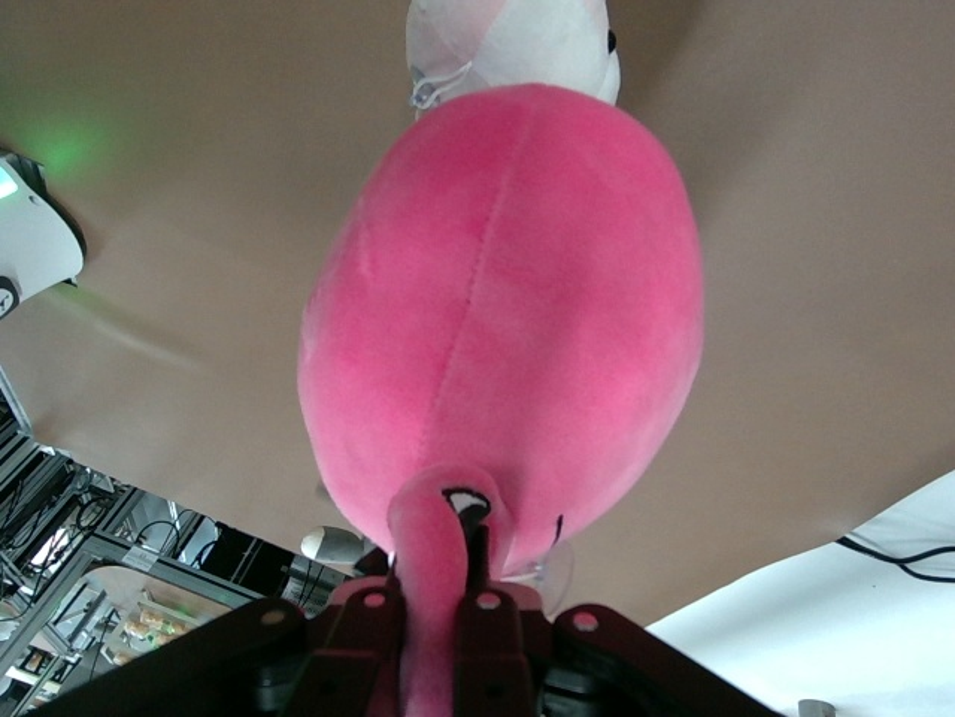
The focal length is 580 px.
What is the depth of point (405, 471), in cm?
14.3
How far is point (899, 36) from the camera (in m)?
0.325
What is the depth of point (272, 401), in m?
0.797
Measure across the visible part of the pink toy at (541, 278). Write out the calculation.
Real size ≈ 14.5 cm
Edge pixels: (350, 519), (653, 139)
Size in pixels = sqrt((653 - 350)^2 + (519 - 139)^2) = 486 px
